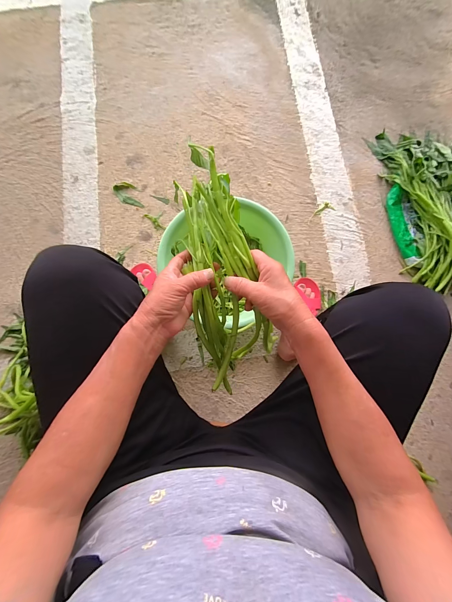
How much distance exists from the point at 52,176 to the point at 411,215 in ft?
3.704

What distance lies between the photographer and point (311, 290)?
781mm

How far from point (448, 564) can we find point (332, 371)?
0.570 feet

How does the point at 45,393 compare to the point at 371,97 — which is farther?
the point at 371,97

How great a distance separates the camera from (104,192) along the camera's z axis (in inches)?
32.51

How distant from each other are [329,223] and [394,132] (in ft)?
1.282

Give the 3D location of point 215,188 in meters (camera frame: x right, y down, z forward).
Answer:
(-0.014, -0.157, 0.373)

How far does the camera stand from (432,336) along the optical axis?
0.346 meters

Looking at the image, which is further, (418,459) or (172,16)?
(172,16)

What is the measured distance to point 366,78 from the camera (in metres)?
0.897

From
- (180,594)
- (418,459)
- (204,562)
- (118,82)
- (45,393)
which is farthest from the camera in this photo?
(118,82)

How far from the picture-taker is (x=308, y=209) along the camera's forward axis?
83.9cm

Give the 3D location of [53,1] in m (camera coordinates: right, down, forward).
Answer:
(-0.574, -0.996, 0.887)

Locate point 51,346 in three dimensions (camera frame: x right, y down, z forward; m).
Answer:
(-0.218, 0.057, 0.334)

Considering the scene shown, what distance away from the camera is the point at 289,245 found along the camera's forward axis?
0.697 m

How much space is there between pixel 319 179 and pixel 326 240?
20.1 cm

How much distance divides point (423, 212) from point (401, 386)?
0.713m

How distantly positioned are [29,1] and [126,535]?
147.1 cm

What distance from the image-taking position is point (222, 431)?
0.394 meters

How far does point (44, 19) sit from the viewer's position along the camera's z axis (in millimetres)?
882

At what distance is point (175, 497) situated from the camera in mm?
271

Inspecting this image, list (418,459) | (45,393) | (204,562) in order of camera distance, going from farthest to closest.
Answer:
(418,459) → (45,393) → (204,562)

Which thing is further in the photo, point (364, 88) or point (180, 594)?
point (364, 88)
